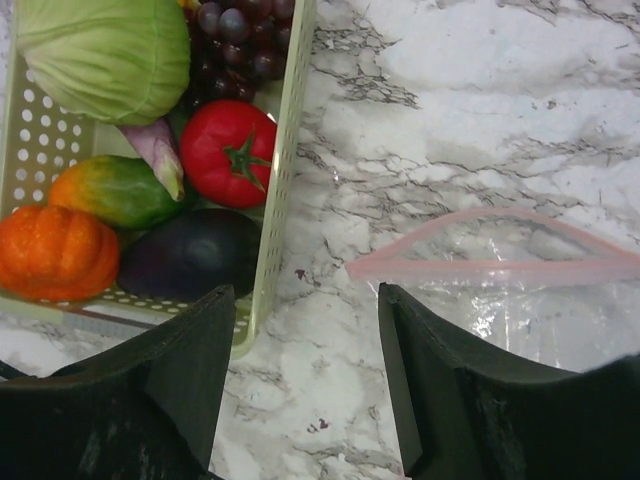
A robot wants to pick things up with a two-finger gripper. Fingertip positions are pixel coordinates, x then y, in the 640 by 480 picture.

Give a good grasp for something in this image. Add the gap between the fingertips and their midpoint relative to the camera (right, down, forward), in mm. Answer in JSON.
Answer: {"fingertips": [[481, 294], [484, 244]], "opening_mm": 37, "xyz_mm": [118, 20, 288]}

